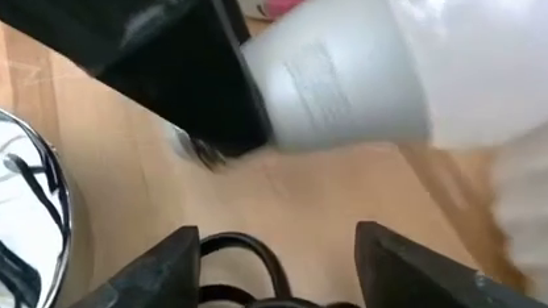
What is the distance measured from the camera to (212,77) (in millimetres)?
94

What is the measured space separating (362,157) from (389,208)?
0.019m

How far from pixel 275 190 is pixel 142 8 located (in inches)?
2.71

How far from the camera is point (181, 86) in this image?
0.094 meters

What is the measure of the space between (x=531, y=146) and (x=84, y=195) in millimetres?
124

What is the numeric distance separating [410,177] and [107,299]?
103 mm

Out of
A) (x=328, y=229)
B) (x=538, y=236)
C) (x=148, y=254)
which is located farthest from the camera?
(x=328, y=229)

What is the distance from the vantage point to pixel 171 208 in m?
0.126

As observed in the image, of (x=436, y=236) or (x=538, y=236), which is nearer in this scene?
(x=538, y=236)

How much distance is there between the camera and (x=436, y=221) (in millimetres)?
132

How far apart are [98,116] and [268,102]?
0.072 meters

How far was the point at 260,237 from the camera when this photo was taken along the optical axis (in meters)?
0.124

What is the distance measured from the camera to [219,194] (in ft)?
0.428

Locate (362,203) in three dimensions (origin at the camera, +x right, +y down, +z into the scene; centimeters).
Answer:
(2.7, 1.5, 13.3)

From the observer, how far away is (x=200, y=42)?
3.53 inches

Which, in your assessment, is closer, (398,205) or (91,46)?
(91,46)

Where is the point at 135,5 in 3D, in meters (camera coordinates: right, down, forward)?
(-0.027, -0.029, 0.082)

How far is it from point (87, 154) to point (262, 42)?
70 millimetres

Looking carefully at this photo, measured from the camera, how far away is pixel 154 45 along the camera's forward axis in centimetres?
8.8

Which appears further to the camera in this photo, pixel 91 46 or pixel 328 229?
pixel 328 229

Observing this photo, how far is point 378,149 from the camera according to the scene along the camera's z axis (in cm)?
14.4

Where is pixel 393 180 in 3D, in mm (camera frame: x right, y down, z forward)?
(37, 9, 138)

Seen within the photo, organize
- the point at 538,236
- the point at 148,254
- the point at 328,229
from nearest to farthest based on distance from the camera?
the point at 148,254 → the point at 538,236 → the point at 328,229
